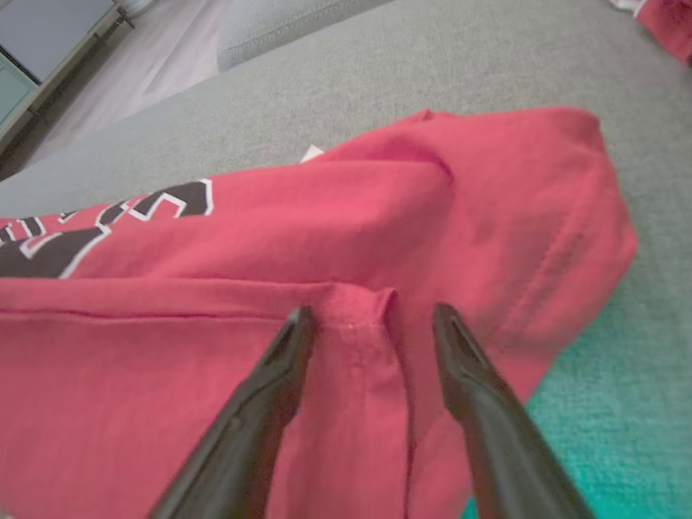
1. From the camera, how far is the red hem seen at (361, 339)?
About 10.4cm.
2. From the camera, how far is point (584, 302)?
About 8.9cm.
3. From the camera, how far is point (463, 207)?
About 10.9cm.
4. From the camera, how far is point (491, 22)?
About 18.7cm.
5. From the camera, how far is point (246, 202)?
About 14.3cm.
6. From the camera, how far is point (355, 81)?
About 20.1cm.
